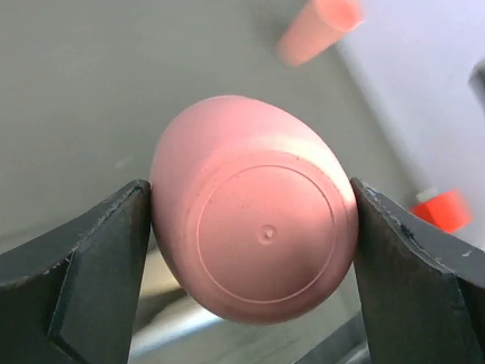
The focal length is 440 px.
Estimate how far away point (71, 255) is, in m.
0.08
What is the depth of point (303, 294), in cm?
11.8
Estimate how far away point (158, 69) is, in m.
0.62
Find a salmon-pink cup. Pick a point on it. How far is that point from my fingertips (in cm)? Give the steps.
Where the fingertips would meet: at (248, 191), depth ≈ 14.9 cm
Salmon-pink cup: at (256, 209), depth ≈ 11.5 cm
Forward = object depth - fingertip depth = 11.5 - 14.9 = -3.4 cm
Right of the fingertips ≈ 0.2 cm
Down from the fingertips ≈ 0.1 cm
Total distance = √(forward² + right² + down²) = √((-3.4)² + 0.2² + 0.1²) = 3.4 cm
